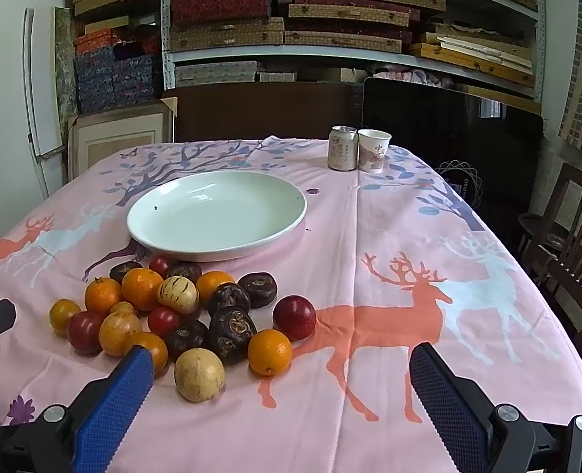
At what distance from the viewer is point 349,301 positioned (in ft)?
1.048

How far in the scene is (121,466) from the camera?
147mm

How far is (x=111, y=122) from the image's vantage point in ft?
4.398

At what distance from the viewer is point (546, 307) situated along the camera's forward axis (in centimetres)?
28.1

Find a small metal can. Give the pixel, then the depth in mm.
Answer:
[343,148], 653 mm

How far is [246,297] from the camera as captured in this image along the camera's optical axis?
290 millimetres

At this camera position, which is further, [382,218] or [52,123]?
[52,123]

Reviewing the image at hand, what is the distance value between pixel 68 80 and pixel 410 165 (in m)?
1.789

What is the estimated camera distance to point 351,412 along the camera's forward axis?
0.203 m

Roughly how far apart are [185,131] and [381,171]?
1.088 meters

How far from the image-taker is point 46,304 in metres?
0.286

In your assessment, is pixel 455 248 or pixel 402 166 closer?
pixel 455 248

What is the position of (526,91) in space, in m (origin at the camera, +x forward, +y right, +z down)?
(1.203, 1.247, -0.794)

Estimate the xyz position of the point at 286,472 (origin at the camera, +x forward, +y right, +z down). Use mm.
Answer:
(158, -2, 147)

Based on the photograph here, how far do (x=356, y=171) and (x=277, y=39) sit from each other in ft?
3.118

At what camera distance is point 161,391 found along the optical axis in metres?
0.209

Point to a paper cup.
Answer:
[374,150]

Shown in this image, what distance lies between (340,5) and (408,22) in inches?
12.34

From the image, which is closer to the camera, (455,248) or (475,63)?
(455,248)
